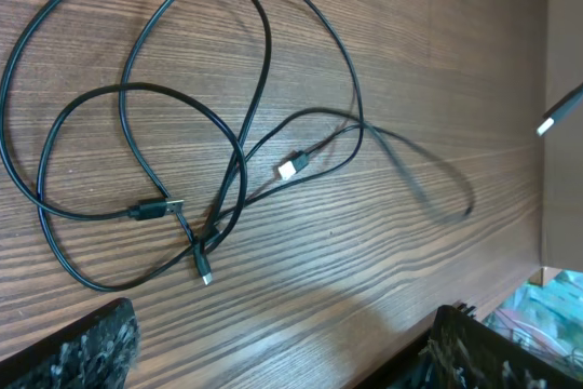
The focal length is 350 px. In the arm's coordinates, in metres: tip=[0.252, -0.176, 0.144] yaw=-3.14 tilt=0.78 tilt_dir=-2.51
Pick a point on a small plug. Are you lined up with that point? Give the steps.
Small plug: at (294, 165)
Going straight down, the gripper lands at: (128, 241)
Gap right in the image ≈ 0.131 m
Gap up in the image ≈ 0.054 m
Image right, in the arm's axes = (cos(yaw), sin(yaw)) = (cos(-3.14), sin(-3.14)) = (-1.000, -0.002)
Image up, in the arm's axes = (-sin(yaw), cos(yaw)) = (0.002, -1.000)
Move = gap right × image right + gap up × image up = 0.131 × (-1.000, -0.002) + 0.054 × (0.002, -1.000) = (-0.131, -0.054) m
Goal = tip + move = (0.252, -0.176) + (-0.131, -0.054) = (0.121, -0.230) m
Distance to move = √((-0.131)² + (-0.054)²) = 0.142 m
Lined up (within 0.02 m)? 0.142 ≥ 0.02, so no
